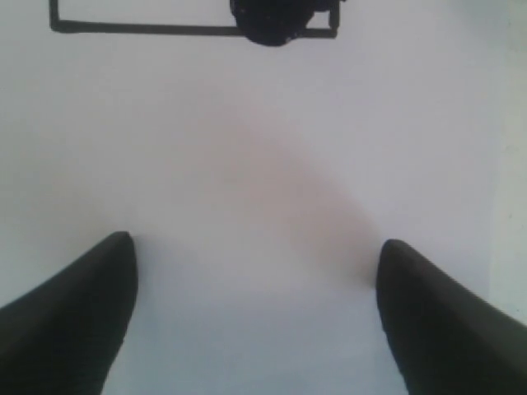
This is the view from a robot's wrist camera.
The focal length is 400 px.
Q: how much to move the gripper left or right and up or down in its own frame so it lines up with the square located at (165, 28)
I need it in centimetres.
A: Left by 2.7cm, then up by 7.2cm
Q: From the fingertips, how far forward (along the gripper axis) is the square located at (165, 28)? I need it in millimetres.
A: 25mm
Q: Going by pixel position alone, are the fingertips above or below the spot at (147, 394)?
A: Above
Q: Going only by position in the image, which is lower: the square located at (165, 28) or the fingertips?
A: The fingertips
